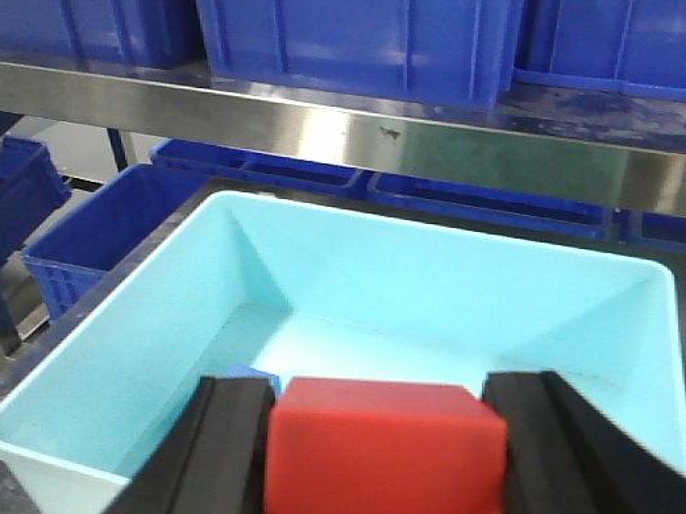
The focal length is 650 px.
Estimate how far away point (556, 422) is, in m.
0.095
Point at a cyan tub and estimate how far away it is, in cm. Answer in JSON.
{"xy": [389, 276], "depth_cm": 46.9}
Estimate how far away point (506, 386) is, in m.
0.105
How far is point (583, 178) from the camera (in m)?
0.562
